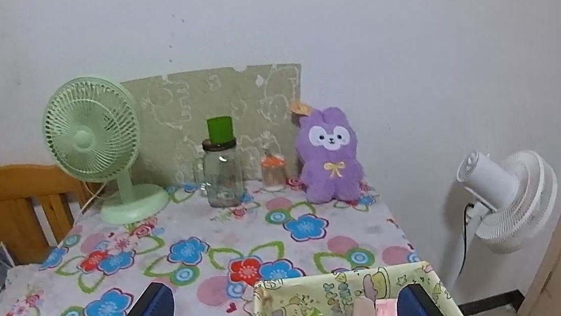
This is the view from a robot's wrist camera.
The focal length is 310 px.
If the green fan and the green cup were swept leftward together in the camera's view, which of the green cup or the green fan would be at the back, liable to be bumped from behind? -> the green cup
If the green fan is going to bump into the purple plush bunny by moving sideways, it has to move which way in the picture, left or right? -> right
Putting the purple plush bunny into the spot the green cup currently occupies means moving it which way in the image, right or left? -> left
